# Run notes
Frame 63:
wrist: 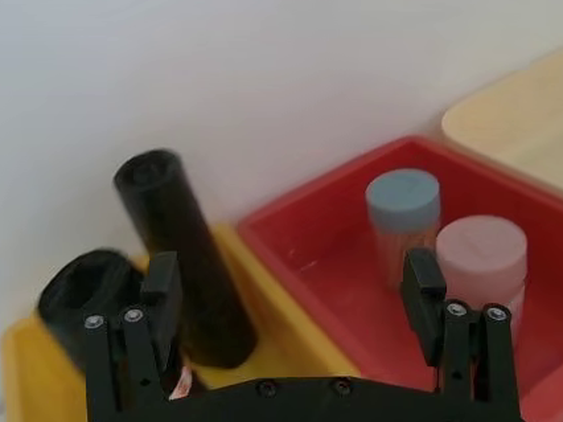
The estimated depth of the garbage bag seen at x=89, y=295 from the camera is 228 mm.
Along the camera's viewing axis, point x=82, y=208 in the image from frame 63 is 356 mm out.
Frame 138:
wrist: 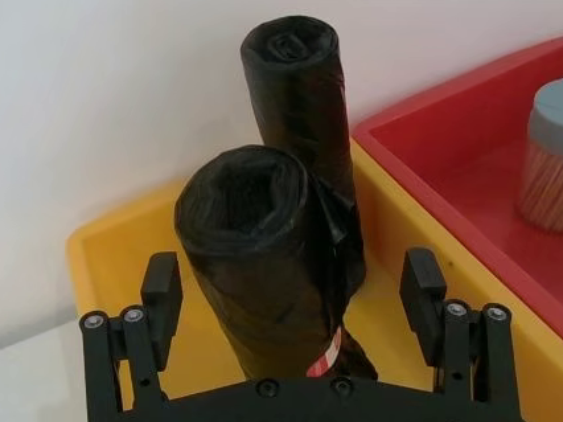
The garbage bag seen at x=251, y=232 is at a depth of 144 mm.
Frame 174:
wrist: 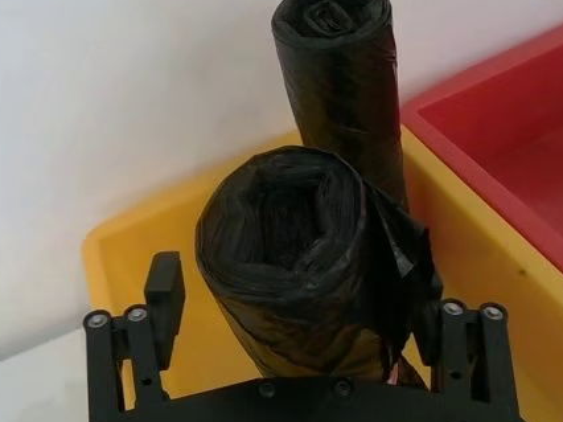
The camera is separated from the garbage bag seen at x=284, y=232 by 141 mm.
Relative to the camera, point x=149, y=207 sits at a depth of 290 mm.
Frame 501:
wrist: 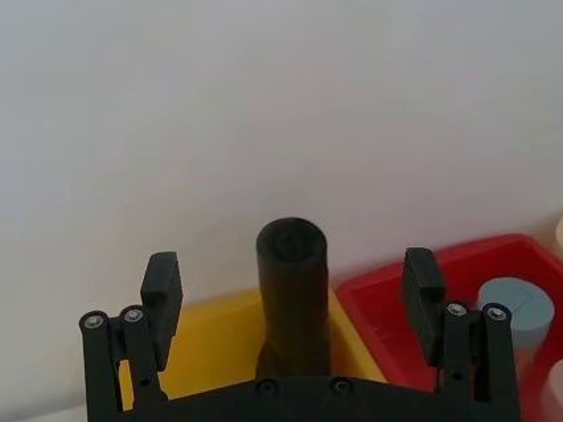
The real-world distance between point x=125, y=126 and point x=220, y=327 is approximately 169 mm.
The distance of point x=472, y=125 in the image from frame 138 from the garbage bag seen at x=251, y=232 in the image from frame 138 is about 270 mm.
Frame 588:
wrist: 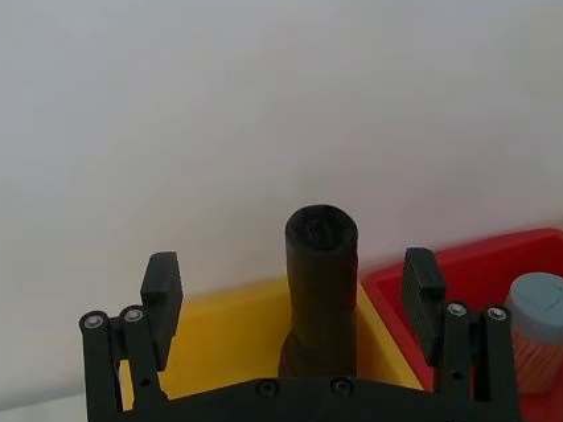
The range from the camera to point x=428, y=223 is 406 mm.
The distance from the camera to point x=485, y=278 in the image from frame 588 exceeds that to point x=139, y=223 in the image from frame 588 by 93 mm.
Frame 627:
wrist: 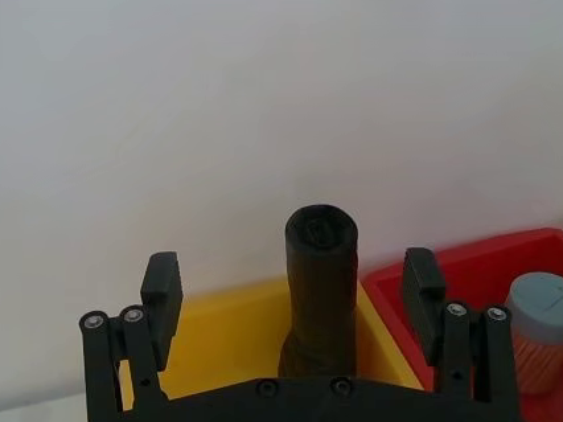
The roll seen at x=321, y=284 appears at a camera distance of 297 mm.
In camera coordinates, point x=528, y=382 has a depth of 375 mm.
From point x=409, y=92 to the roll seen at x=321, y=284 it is 143 mm.
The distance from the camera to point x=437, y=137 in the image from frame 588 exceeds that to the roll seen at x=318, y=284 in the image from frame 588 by 71 mm.
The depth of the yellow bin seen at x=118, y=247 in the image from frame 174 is 283 mm.
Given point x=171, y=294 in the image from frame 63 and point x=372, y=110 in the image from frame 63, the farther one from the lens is point x=372, y=110 in the image from frame 63.
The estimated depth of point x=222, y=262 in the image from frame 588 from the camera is 378 mm.
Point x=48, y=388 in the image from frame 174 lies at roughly 303 mm from the camera.
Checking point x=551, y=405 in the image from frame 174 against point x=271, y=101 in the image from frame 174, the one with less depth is point x=551, y=405 in the image from frame 174.
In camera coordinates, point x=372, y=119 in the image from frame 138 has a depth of 336 mm.
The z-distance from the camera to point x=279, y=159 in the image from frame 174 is 134 mm.
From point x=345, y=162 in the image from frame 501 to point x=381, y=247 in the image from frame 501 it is 85 mm.
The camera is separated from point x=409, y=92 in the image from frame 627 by 345 mm.
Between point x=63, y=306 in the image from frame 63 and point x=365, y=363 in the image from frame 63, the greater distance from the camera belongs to point x=365, y=363 in the image from frame 63.
